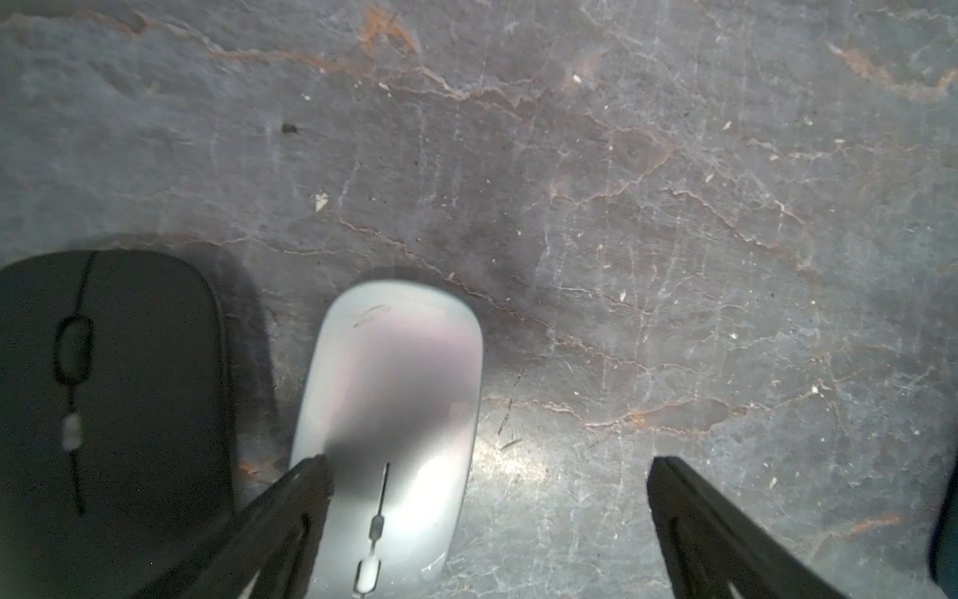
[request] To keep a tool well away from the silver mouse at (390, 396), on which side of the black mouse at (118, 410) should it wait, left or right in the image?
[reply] left
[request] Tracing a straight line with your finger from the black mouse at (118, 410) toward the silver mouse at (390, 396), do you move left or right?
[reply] right
